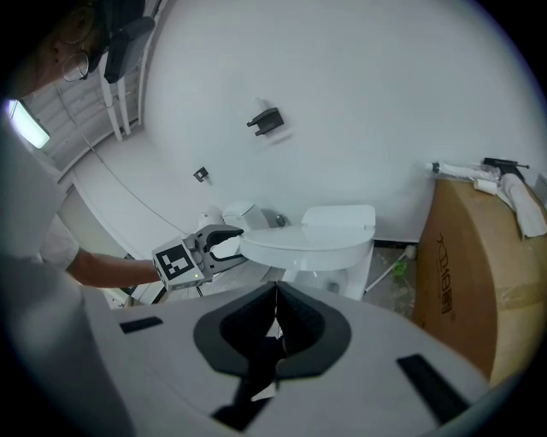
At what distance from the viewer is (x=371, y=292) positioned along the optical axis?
2.317ft

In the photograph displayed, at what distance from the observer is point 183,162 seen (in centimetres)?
149.3

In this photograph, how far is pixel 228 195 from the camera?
58.91 inches

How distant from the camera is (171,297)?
5.204ft

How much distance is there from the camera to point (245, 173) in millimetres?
1079

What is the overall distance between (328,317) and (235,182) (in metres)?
1.341

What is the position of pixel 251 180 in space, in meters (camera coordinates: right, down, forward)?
(-0.230, -0.357, 1.105)

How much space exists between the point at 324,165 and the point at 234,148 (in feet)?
2.317

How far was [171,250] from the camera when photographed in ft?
0.619

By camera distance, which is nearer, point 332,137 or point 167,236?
point 332,137

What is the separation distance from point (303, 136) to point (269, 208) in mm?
764

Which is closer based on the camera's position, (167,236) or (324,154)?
(324,154)

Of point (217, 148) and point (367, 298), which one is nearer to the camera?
point (367, 298)

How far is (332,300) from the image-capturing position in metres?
0.074

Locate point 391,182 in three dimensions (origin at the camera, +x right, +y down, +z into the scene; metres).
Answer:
(0.612, -0.206, 0.542)

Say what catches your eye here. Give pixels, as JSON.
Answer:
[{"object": "toilet lid", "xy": [314, 241]}, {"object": "cardboard box", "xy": [478, 282]}]

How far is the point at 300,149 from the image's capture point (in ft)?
2.298

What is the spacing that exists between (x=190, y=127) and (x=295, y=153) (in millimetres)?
1111
